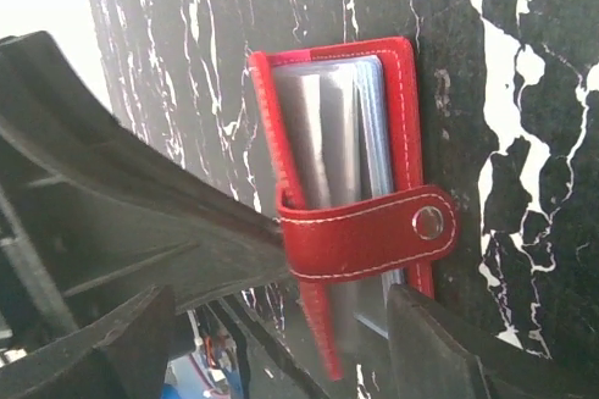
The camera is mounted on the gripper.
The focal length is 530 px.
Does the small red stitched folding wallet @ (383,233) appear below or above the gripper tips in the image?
above
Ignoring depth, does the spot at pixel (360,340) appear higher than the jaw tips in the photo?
no
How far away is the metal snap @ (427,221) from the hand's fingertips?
4.8 cm
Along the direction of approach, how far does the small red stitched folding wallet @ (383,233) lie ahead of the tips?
1.5 cm
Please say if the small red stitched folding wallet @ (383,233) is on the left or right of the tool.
right
